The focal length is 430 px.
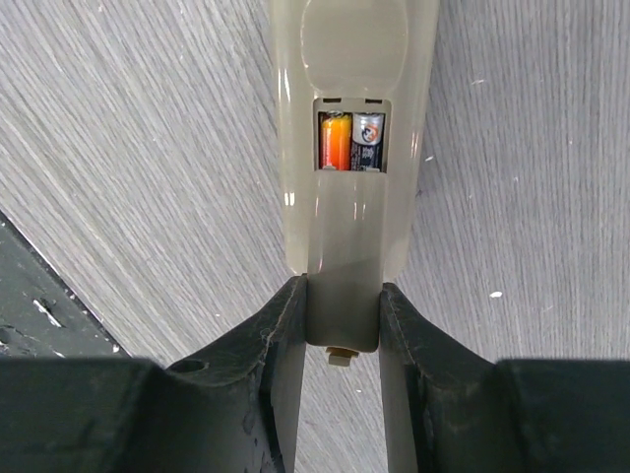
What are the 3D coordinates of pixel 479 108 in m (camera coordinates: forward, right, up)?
(0.149, 0.060, 0.046)

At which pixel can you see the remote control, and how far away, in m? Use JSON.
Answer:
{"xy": [354, 99], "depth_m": 0.127}

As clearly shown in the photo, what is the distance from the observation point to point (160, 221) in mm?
183

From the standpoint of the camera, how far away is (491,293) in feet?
0.647

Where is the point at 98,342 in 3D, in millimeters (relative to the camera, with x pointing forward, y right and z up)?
(227, -110, -54)

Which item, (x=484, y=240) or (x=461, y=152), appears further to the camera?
(x=484, y=240)

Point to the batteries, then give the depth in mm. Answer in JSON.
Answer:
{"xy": [351, 142], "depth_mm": 134}

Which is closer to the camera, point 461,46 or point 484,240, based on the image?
point 461,46

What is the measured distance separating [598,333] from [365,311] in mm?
157

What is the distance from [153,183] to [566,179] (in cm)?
16.5

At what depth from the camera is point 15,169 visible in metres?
0.173

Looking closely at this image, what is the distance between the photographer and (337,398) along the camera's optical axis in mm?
247

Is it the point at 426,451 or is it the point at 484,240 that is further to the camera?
the point at 484,240

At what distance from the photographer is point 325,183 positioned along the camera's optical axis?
0.130 m

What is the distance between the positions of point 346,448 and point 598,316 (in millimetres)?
174

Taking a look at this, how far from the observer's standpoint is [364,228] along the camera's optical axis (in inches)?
5.09

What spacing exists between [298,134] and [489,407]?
110 millimetres

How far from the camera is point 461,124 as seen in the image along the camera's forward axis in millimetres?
153

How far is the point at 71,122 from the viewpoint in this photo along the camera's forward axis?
16.1 centimetres
